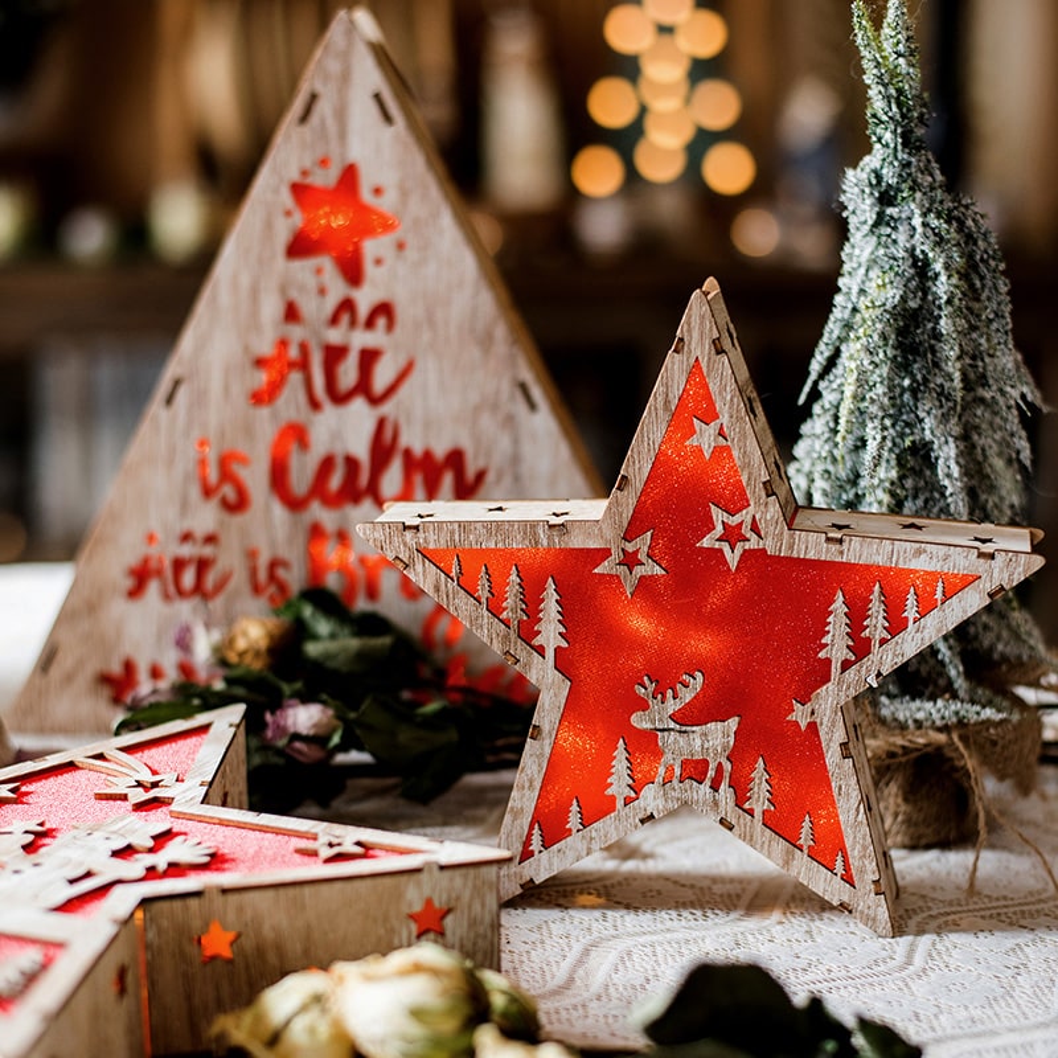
### Let me know the length of the pine tree cutout at pixel (837,636).
2.8 cm

### the reindeer cutout at pixel (685,734) broader than 6.5 cm
Nope

### In terms of distance to the camera, which is greater: the small star cutout at pixel (337,224) or the reindeer cutout at pixel (685,734)?
The small star cutout

### Any idea how wide the small star cutout at pixel (337,224) is?
4.3 cm

### I'd like to know the distance between the reindeer cutout at pixel (685,734) and the pine tree cutout at pixel (837,636).
5.9 cm

